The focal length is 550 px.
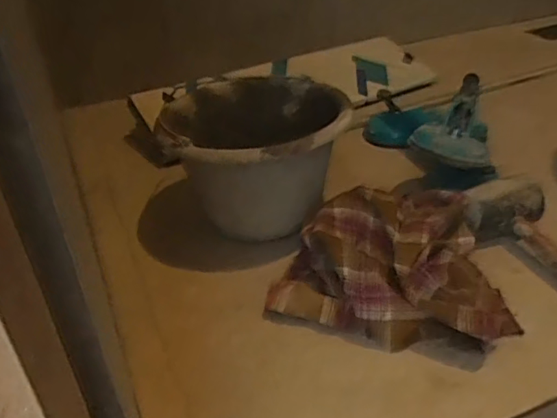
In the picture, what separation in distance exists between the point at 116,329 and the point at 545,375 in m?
0.457

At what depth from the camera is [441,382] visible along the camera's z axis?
1.787 feet

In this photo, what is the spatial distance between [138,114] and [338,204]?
51.5cm

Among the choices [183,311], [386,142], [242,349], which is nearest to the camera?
[242,349]

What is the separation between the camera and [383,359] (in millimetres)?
564

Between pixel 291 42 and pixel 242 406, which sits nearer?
pixel 242 406

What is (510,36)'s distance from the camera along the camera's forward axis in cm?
146.9

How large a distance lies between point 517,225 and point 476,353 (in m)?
0.195

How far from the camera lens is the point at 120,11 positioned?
4.334 feet

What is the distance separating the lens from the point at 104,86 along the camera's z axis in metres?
1.570

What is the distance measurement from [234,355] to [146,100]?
58.5cm

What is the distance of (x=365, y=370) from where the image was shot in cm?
55.0

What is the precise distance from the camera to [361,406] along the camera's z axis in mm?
513

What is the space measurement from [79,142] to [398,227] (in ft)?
2.164

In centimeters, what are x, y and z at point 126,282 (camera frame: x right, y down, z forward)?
(-19.5, 9.5, 70.3)

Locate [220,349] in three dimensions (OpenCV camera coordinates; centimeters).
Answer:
(-6.4, 15.4, 59.9)

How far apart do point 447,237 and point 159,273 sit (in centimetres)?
36.4

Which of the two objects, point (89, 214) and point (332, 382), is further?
point (89, 214)

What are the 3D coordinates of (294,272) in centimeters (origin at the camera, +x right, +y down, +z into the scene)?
(2.0, 7.8, 67.8)

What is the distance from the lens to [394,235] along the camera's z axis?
0.631 meters

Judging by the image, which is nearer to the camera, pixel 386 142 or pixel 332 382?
pixel 332 382

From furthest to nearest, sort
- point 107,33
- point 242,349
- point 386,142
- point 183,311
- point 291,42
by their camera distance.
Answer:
1. point 291,42
2. point 107,33
3. point 386,142
4. point 183,311
5. point 242,349

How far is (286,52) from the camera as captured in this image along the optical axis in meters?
1.895
